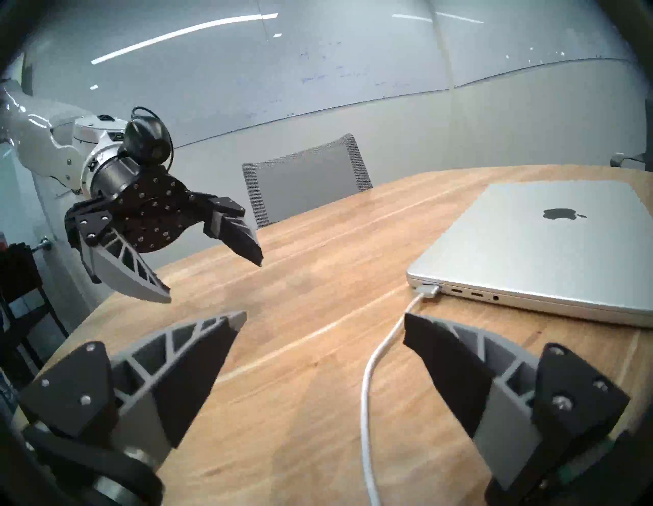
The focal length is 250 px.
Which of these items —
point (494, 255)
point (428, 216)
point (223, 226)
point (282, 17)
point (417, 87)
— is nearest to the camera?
point (494, 255)

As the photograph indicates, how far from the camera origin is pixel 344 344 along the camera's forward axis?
17.5 cm

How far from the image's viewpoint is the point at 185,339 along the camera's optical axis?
80 millimetres

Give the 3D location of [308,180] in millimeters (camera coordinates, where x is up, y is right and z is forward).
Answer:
(253, -54, 932)

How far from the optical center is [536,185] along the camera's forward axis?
31.4 centimetres

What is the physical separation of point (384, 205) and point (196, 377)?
1.638 ft

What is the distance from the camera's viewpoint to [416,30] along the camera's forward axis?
1971 mm

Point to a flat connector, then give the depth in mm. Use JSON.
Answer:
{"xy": [428, 290], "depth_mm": 184}

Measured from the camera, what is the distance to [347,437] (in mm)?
111

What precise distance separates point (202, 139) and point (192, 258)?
1353 millimetres

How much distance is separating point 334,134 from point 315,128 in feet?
0.530

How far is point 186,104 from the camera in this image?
1489 millimetres

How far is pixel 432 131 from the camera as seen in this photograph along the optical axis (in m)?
2.231

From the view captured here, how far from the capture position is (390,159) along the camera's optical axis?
6.951 feet

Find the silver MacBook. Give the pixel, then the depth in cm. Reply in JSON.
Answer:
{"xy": [547, 247], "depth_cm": 17.7}

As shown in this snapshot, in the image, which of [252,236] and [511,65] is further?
[511,65]

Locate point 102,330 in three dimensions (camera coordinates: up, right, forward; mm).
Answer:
(-123, -323, 308)

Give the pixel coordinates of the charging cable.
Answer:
(375,357)

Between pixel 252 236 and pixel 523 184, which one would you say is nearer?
pixel 252 236

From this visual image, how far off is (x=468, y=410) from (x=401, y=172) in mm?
2335
